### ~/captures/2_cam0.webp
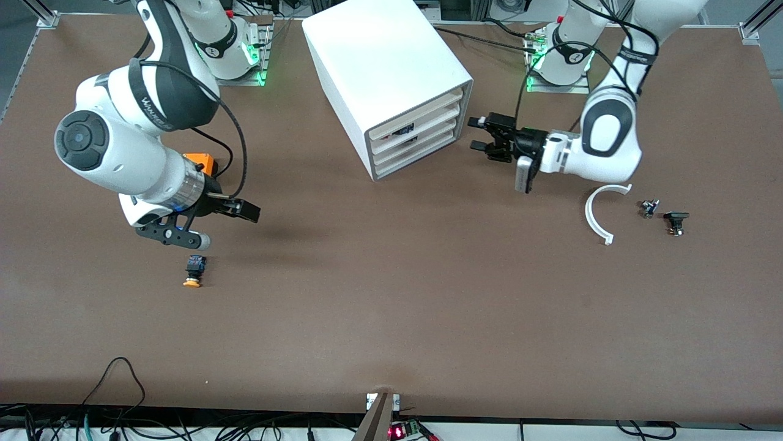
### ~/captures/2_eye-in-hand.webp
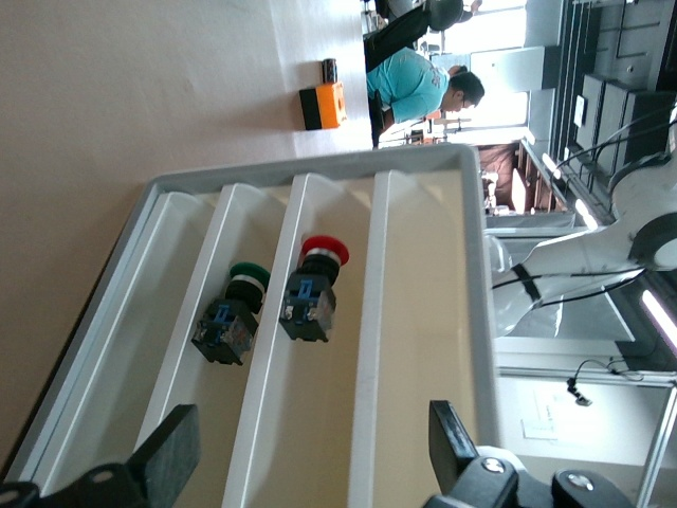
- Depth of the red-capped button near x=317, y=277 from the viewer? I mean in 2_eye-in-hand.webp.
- 11.6 inches from the camera.
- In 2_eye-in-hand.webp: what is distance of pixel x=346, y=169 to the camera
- Its depth is about 13.0 inches.
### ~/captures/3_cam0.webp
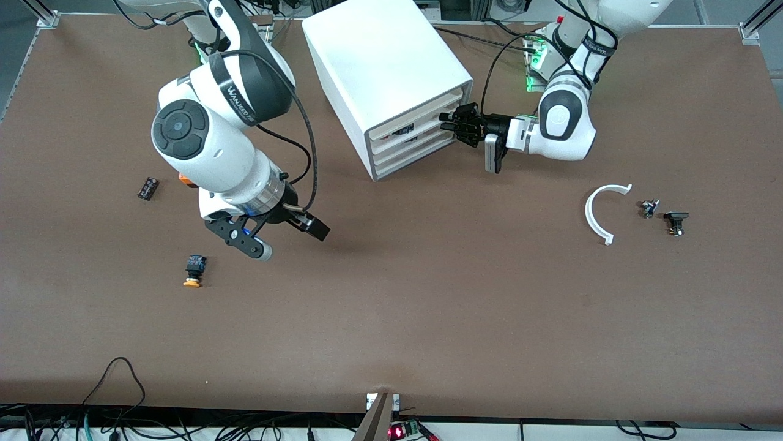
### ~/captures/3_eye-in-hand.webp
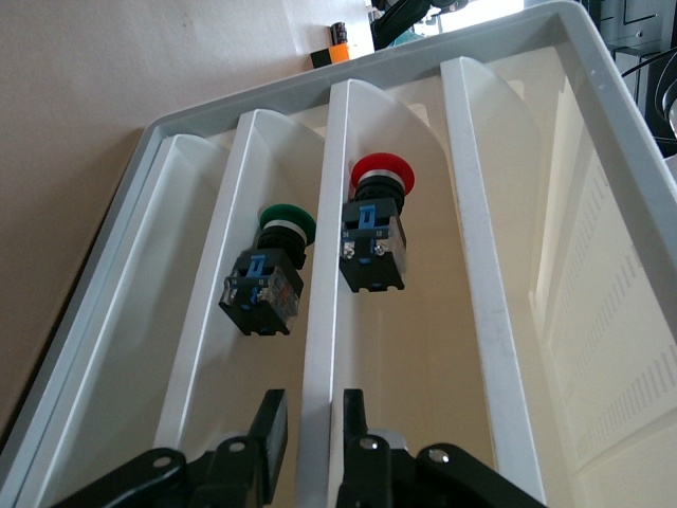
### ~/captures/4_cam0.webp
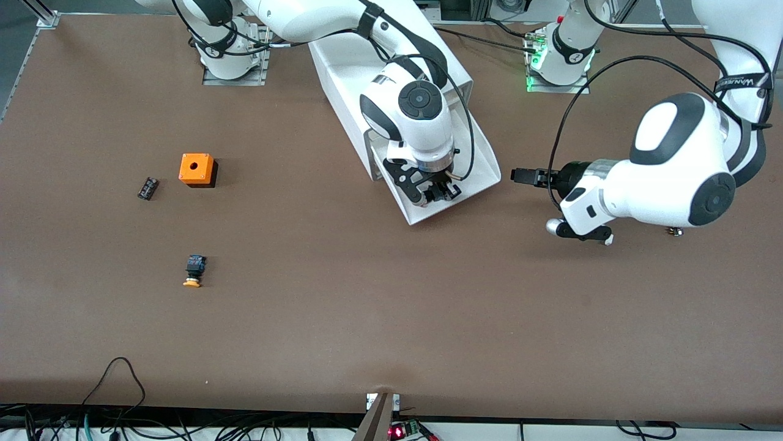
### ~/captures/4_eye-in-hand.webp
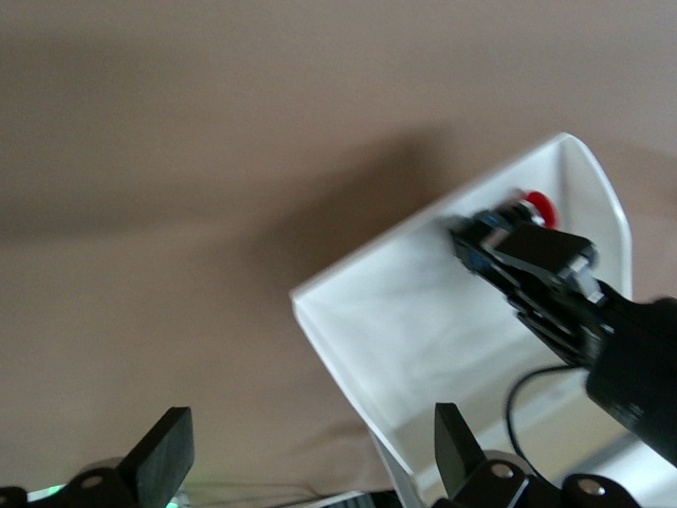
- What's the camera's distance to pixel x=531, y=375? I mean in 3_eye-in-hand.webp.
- The camera is 16.6 inches from pixel x=531, y=375.
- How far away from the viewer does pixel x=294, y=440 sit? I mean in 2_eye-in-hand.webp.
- It's roughly 10.2 inches from the lens.
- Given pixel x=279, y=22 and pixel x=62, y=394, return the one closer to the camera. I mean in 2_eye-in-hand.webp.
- Pixel x=62, y=394 is in front.
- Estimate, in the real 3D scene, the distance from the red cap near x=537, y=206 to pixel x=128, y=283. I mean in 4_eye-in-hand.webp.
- Straight line: 15.9 inches.
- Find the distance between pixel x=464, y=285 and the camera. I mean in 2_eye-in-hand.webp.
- Maybe 10.1 inches.
